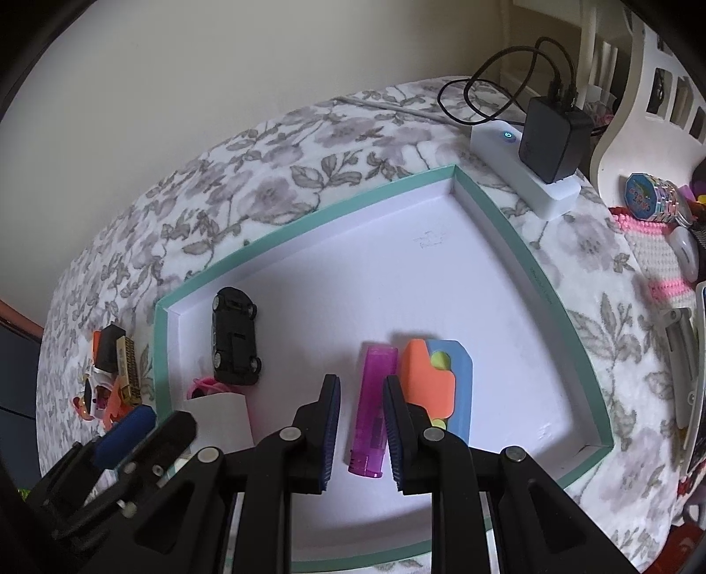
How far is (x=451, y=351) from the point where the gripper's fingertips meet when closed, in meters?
0.054

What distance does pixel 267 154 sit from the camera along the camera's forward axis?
29.6 centimetres

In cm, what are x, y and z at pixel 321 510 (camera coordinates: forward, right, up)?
(14.2, -2.4, -13.0)

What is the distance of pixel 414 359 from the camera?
0.145 m

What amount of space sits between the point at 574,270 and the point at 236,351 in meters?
0.259

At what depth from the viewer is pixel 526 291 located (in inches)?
6.30

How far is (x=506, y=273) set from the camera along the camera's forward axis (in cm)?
17.3

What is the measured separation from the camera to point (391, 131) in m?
0.259

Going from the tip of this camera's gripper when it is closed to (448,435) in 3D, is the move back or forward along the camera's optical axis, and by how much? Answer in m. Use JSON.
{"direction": "back", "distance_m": 0.050}

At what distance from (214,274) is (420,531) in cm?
24.5

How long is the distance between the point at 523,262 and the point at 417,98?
11.55 inches

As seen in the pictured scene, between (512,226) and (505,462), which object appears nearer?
(505,462)

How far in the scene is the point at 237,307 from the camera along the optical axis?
18.9 cm

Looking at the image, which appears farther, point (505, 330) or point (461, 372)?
point (505, 330)

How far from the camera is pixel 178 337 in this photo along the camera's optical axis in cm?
21.8

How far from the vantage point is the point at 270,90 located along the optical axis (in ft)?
1.025

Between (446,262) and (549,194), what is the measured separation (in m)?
0.108

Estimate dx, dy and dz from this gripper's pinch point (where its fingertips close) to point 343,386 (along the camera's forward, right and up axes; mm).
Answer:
(41, -11, -12)

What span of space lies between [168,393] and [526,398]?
0.270 m

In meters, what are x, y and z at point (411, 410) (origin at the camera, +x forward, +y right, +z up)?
(0.096, 0.020, -0.037)

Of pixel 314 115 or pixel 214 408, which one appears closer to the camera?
pixel 214 408

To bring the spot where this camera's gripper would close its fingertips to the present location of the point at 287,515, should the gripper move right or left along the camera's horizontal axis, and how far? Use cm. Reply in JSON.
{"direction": "left", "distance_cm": 1.9}

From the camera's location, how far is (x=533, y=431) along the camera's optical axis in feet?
0.433

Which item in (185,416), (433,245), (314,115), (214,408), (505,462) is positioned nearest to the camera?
(505,462)

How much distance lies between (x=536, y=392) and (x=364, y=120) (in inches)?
13.34

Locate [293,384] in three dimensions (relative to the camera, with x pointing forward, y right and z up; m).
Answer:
(0.178, -0.044, -0.050)

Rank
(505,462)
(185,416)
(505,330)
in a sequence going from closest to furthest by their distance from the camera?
1. (505,462)
2. (185,416)
3. (505,330)
